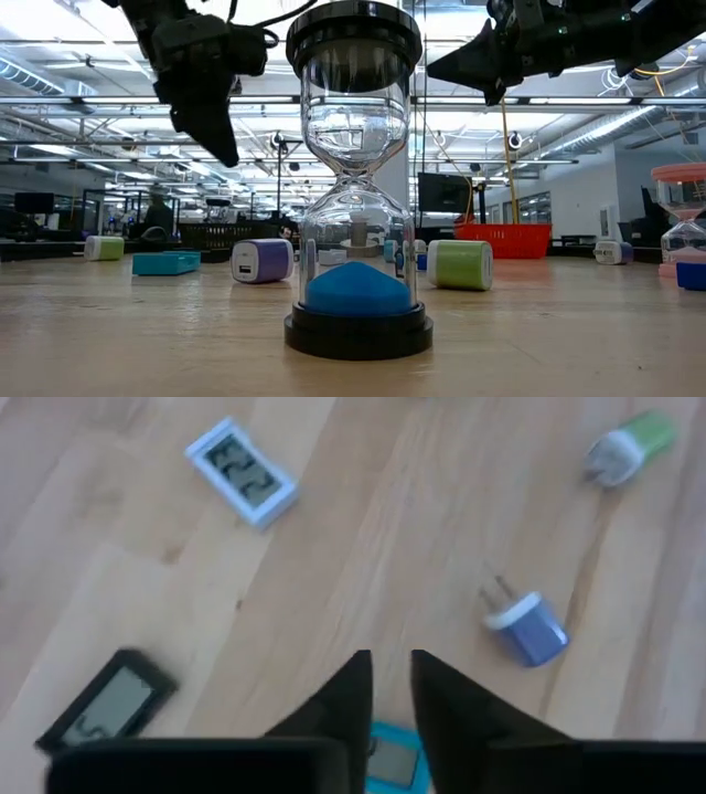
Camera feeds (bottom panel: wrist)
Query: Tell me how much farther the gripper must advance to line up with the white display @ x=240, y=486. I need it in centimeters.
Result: 12 cm
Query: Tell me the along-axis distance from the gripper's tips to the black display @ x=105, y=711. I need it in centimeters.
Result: 5 cm
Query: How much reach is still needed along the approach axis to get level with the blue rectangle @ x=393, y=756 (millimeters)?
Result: 53 mm
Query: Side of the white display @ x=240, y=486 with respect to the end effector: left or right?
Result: left
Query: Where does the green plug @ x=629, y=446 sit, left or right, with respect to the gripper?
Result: right
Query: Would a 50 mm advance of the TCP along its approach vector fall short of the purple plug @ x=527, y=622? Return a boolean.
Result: true
